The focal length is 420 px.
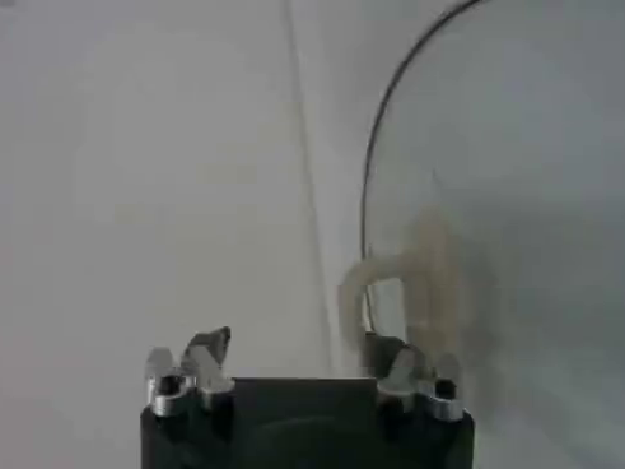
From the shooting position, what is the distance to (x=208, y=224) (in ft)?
1.59

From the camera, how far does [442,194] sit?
0.23 metres

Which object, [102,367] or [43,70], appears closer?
[43,70]

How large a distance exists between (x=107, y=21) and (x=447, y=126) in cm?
39.3

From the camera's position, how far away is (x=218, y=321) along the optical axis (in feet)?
1.67

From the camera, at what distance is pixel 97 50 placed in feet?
1.40

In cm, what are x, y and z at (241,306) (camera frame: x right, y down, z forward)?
(-8.8, 8.9, 51.1)

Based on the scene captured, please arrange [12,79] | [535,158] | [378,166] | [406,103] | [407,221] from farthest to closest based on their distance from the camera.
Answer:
[12,79] → [378,166] → [407,221] → [406,103] → [535,158]

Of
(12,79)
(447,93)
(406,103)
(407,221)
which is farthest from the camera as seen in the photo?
(12,79)

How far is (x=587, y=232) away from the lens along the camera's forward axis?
15.5cm

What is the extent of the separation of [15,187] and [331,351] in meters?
0.42

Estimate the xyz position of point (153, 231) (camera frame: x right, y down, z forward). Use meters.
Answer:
(-0.185, -0.004, 0.473)

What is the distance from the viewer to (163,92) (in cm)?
45.0

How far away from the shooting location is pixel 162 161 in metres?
0.46

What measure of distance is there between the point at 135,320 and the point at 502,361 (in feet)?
1.34

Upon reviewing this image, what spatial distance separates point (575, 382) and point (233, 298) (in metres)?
0.39

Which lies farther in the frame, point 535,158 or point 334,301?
point 334,301

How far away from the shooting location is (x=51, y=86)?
422 mm

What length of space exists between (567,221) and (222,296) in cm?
40.6

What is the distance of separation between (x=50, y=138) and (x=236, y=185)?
208 mm

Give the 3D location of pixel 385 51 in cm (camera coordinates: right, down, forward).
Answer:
(4.4, -11.3, 26.4)

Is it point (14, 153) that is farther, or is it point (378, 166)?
point (14, 153)

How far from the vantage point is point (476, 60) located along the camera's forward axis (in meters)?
0.19
